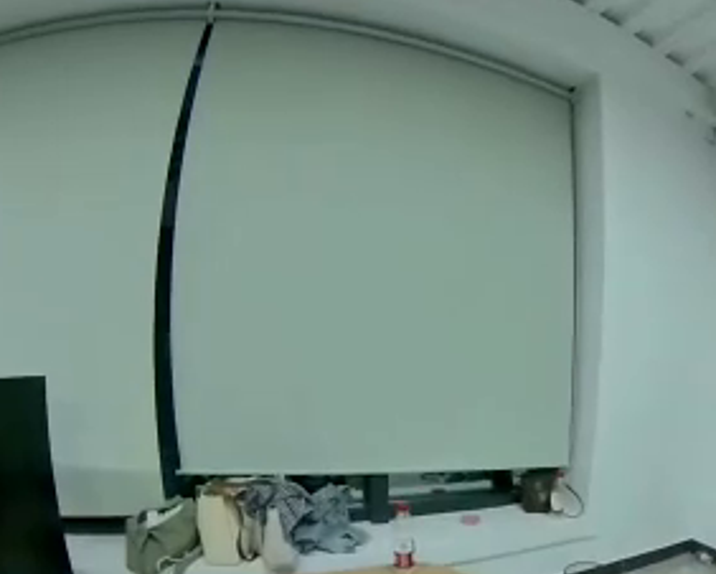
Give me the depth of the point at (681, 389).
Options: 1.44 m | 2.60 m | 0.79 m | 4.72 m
1.44 m
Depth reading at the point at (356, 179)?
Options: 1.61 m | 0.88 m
1.61 m
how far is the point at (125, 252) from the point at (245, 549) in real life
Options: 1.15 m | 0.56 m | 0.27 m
1.15 m
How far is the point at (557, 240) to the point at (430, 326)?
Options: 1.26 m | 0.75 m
0.75 m
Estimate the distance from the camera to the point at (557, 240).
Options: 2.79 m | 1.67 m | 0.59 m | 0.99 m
1.67 m
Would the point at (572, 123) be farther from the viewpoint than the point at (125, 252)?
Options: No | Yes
Yes
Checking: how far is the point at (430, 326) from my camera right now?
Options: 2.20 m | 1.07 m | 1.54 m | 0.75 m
1.54 m
